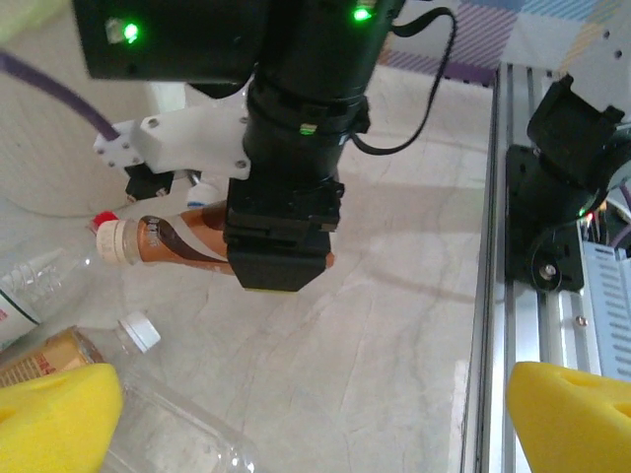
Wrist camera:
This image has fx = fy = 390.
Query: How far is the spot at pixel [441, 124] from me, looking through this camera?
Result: Roughly 51.3 centimeters.
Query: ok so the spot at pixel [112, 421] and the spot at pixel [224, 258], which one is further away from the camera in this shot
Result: The spot at pixel [224, 258] lies farther out.
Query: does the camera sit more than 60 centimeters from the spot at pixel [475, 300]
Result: No
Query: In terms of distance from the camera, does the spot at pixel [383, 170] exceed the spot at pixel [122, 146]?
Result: Yes
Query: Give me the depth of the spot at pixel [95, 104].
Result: It's 30.8 centimeters away.
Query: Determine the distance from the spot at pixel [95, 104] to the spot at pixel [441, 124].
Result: It comes to 40.6 centimeters.
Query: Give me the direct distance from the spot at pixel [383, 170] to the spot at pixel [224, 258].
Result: My estimate is 26.4 centimeters.
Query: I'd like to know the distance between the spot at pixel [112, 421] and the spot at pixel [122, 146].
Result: Approximately 14.4 centimeters.
